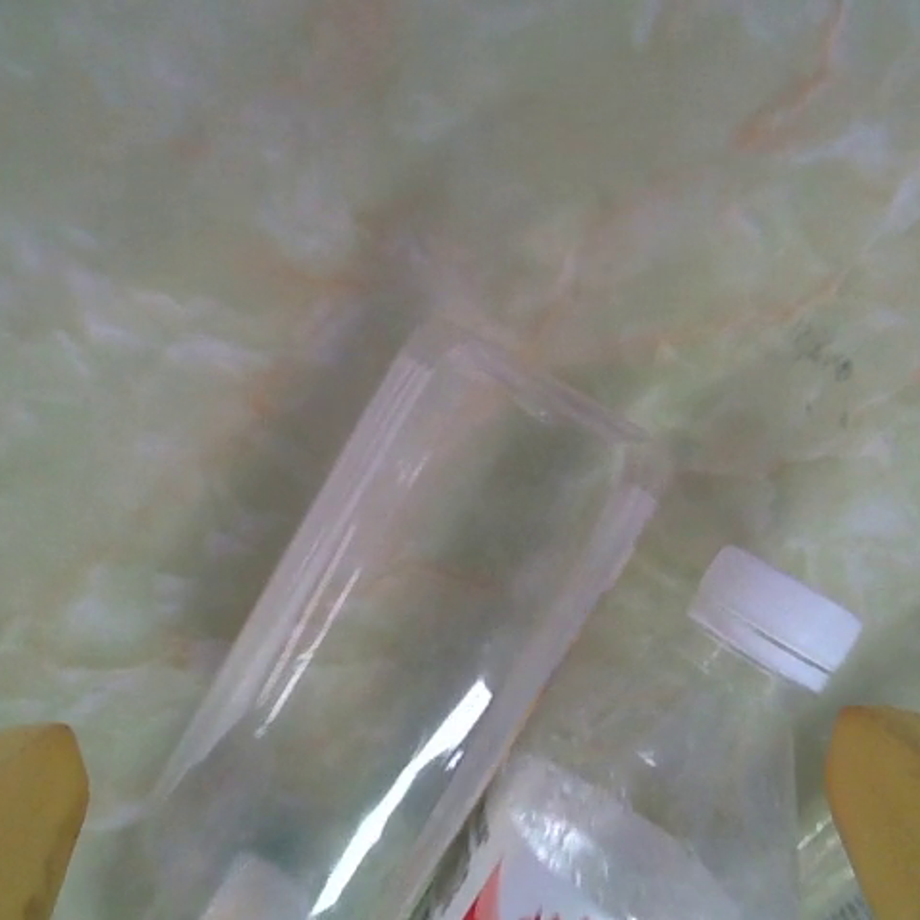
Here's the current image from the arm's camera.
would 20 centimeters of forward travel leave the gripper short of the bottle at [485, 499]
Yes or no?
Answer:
no
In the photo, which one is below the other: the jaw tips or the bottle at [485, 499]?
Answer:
the jaw tips
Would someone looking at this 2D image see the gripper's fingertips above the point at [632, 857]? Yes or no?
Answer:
yes
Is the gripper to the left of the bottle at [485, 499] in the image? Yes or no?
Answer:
yes
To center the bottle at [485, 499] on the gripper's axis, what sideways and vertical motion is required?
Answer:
right 1.1 centimeters / down 2.1 centimeters
